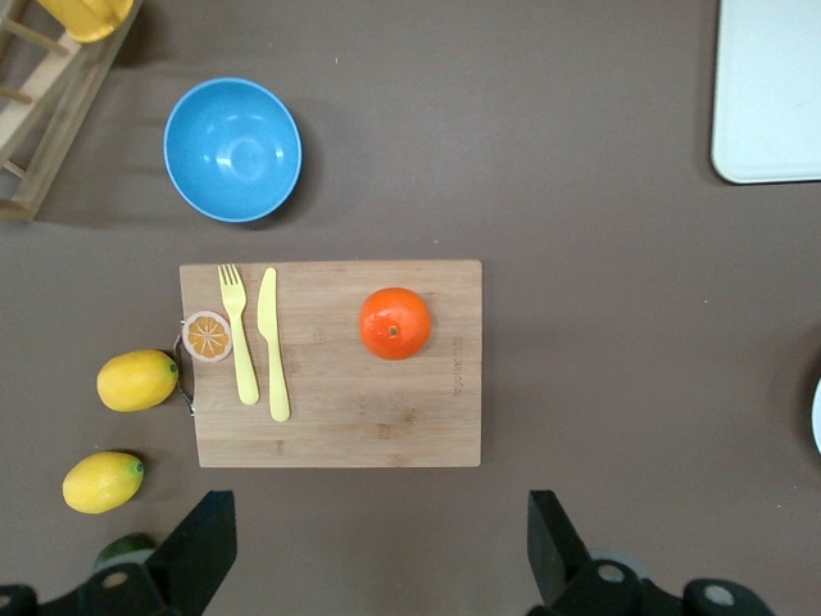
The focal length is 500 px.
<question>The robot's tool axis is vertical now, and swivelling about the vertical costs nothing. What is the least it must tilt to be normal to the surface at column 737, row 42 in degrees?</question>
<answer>~0°.</answer>
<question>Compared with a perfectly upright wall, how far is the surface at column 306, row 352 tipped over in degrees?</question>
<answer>~89°.</answer>
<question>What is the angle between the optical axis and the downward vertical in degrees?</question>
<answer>~9°.</answer>
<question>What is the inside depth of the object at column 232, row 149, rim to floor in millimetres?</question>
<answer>~42 mm.</answer>
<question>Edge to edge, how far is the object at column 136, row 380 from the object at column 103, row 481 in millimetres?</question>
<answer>~66 mm.</answer>
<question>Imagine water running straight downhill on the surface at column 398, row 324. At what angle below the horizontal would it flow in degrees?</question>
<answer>~5°.</answer>
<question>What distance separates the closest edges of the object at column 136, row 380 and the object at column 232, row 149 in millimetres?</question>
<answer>~161 mm.</answer>
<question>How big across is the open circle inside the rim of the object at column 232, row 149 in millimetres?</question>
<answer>~124 mm.</answer>
